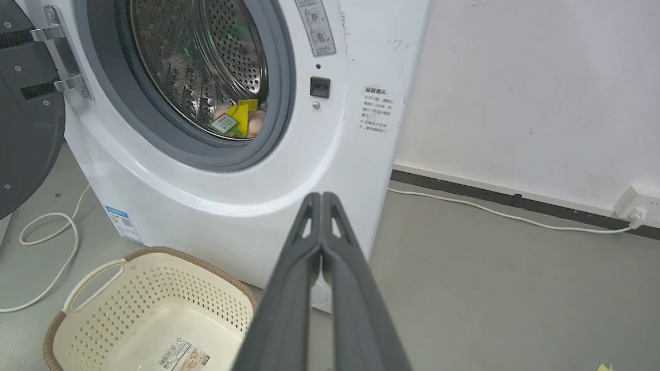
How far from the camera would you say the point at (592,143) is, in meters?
0.743 meters
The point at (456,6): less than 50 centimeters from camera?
nope
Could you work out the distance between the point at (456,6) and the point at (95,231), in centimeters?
109.5 centimeters
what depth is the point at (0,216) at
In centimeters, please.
41.1 centimeters
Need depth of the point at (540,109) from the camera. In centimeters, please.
73.3 centimeters
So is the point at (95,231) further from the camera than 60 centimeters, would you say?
yep
